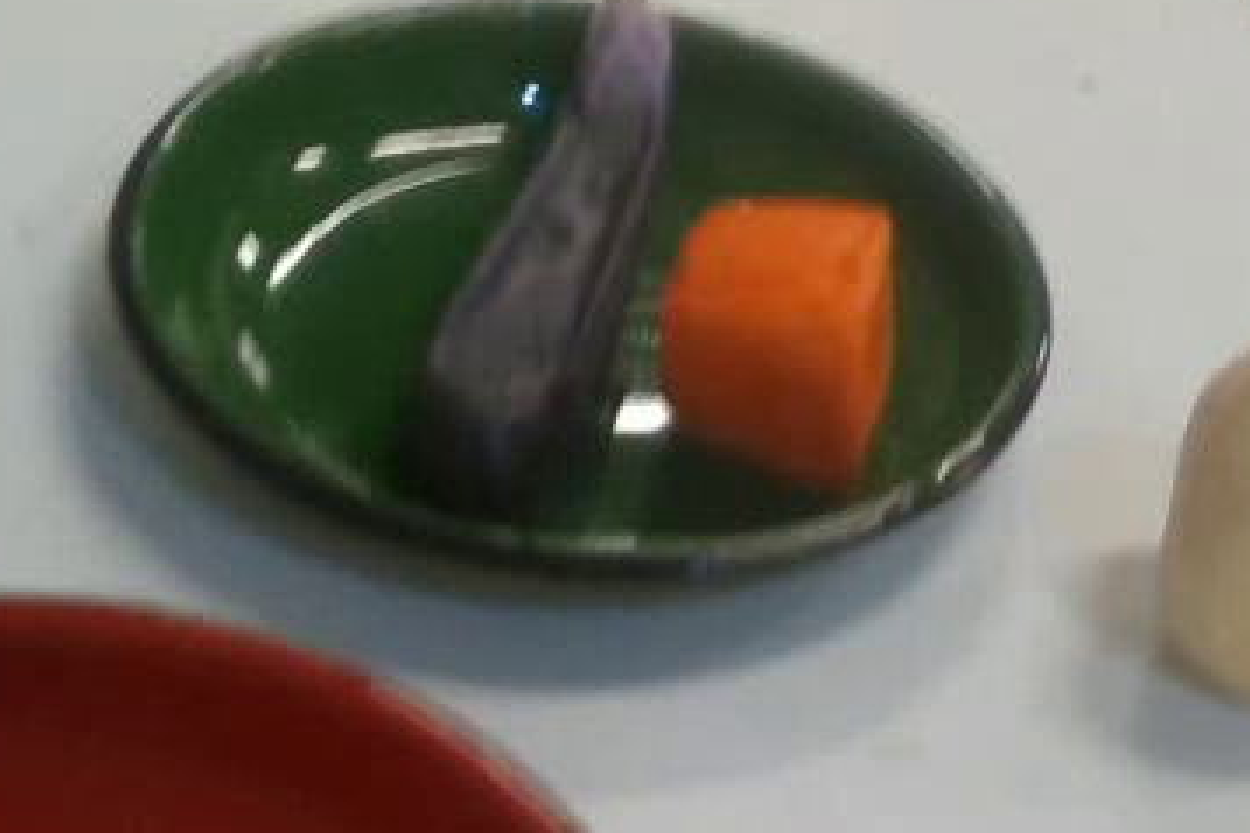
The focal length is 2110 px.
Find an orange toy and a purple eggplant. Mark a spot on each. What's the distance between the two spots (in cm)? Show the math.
Orange toy: pixel (782, 281), depth ≈ 47.7 cm
Purple eggplant: pixel (509, 386), depth ≈ 46.1 cm
Difference in the image plane ≈ 6.4 cm
Depth difference = 47.7 - 46.1 = 1.6 cm
Straight-line distance = √(difference in the image plane² + depth difference²) = √(6.4² + 1.6²) = 6.6 cm
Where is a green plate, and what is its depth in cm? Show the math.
Location: (299, 222)
Opposite edges: (118, 207), (1042, 370)
Size in pixels = √((1042 - 118)² + (370 - 207)²) = 938 px
Physical size ≈ 22.0 cm
Depth = focal length · physical size / size in pixels = 2110 · 22.0 / 938 = 49.5 cm
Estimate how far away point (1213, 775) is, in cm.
47.2
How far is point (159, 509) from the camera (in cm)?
47.0
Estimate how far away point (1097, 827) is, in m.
0.454
